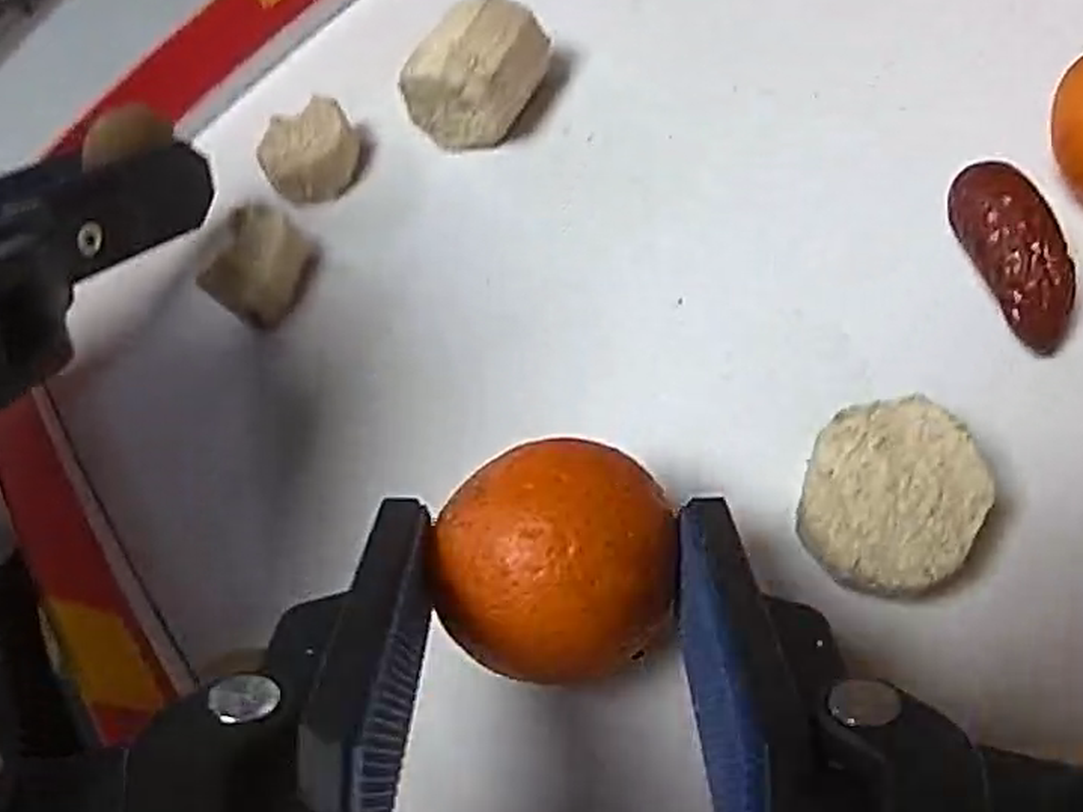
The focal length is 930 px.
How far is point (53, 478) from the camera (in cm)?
17.6
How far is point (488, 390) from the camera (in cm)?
16.4
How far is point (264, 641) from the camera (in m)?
0.151
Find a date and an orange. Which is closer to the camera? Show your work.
Date: at (1005, 223), depth ≈ 13.3 cm
Orange: at (553, 550), depth ≈ 10.6 cm
Depths: 10.6 < 13.3
Answer: orange
